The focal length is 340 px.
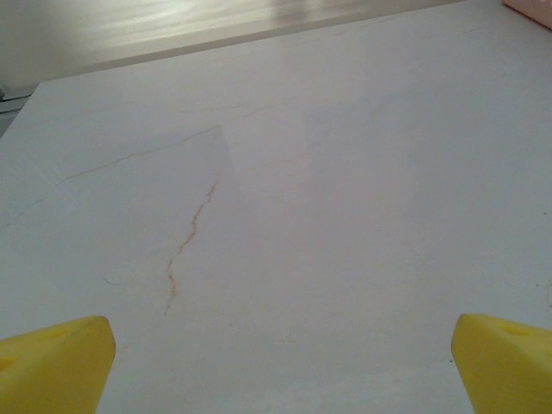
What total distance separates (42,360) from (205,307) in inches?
4.14

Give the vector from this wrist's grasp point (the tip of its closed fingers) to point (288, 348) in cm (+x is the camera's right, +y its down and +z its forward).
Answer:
(0.4, 2.9, 6.0)

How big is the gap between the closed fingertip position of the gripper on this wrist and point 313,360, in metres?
0.065

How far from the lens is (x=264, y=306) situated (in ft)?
0.551

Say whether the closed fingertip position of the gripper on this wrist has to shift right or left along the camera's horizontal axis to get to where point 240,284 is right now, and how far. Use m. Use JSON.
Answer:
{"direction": "left", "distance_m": 0.021}

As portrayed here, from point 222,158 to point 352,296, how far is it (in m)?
0.137

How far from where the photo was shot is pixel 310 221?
0.652 feet

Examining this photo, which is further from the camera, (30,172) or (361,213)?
(30,172)

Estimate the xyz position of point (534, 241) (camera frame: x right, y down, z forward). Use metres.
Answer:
(0.131, 0.018, 0.171)

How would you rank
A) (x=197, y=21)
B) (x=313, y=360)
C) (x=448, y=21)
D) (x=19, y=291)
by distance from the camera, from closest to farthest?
(x=313, y=360) < (x=19, y=291) < (x=448, y=21) < (x=197, y=21)

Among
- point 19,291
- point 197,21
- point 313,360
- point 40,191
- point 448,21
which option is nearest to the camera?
point 313,360

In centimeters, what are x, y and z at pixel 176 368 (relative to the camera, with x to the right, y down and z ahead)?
(-4.6, 7.4, 15.4)

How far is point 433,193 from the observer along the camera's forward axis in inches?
7.85

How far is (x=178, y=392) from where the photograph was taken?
0.147 m

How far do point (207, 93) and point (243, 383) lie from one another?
250mm

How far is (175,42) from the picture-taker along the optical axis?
403 millimetres

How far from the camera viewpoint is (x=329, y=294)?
16.7 cm

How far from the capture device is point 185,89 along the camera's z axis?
324 millimetres

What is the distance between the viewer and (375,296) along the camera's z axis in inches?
6.43

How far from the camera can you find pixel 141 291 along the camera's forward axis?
183 millimetres

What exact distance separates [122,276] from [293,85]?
21.0 centimetres

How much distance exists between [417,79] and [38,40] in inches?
16.20

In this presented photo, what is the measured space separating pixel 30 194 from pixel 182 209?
12.8cm

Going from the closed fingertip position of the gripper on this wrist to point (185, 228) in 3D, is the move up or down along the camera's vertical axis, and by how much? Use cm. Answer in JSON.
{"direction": "up", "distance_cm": 2.1}

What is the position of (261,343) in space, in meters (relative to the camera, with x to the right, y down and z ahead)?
(-0.007, 0.063, 0.156)

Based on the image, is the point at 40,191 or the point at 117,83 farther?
the point at 117,83

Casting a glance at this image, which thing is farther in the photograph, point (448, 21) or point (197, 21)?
point (197, 21)
